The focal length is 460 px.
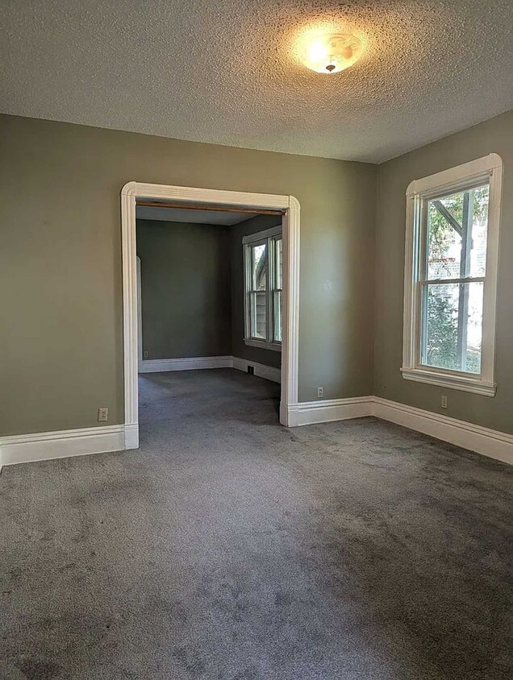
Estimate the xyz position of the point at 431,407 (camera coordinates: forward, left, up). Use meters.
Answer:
(4.39, -1.65, -0.64)

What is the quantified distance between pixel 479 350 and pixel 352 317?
1427 mm

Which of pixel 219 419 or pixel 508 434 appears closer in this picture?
pixel 508 434

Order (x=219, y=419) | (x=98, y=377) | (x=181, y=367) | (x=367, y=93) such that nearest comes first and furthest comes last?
(x=367, y=93)
(x=98, y=377)
(x=219, y=419)
(x=181, y=367)

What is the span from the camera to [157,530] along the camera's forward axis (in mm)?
2598

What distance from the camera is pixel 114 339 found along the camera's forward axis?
397cm

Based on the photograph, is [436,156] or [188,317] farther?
[188,317]

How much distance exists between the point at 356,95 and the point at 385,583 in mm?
3023

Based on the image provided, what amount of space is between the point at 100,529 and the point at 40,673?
104 cm

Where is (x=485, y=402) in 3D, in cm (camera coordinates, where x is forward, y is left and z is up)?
(383, -189, -52)

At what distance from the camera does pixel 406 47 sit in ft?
8.52

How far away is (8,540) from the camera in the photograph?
8.17ft

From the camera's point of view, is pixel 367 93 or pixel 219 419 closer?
pixel 367 93

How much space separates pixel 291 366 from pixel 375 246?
1.62 meters

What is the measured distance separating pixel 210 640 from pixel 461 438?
3.03 m

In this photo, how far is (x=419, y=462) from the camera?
12.0ft

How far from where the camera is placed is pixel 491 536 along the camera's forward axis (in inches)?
99.0

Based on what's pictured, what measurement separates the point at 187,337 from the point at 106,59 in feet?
20.3

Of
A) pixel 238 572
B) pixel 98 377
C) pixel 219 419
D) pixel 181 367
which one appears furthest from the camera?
pixel 181 367

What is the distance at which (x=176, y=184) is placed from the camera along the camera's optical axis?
410 cm

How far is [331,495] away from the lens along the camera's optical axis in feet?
10.0

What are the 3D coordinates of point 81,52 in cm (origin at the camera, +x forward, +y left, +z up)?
(263, 99, 163)

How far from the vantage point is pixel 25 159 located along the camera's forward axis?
11.9 feet
